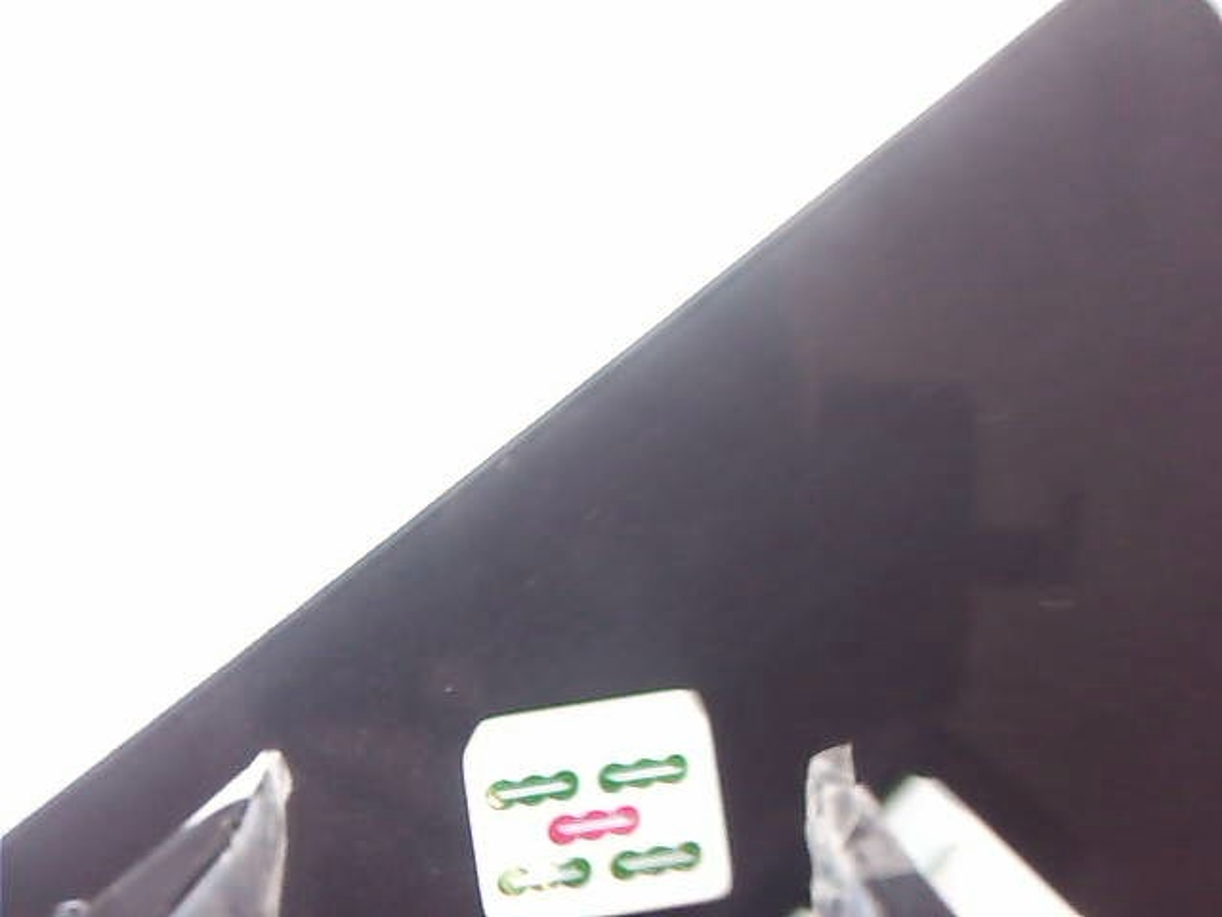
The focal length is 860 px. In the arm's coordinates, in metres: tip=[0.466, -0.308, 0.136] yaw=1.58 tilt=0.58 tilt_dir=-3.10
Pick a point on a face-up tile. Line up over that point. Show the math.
Face-up tile: at (598, 828)
Going straight down, the gripper lands at: (587, 672)
Error right in the picture ≈ 0.004 m
Error up in the picture ≈ -0.024 m
Picture right, in the arm's axes = (cos(yaw), sin(yaw)) = (cos(1.58), sin(1.58)) = (-0.009, 1.000)
Picture up, in the arm's axes = (-sin(yaw), cos(yaw)) = (-1.000, -0.009)
Move = error right × picture right + error up × picture up = 0.004 × (-0.009, 1.000) + (-0.024) × (-1.000, -0.009) = (0.024, 0.004) m
New position = tip + move = (0.466, -0.308) + (0.024, 0.004) = (0.490, -0.304) m
Distance to move = √(0.024² + 0.004²) = 0.024 m
Lined up to begin with (within 0.02 m)? 0.024 ≥ 0.02, so no
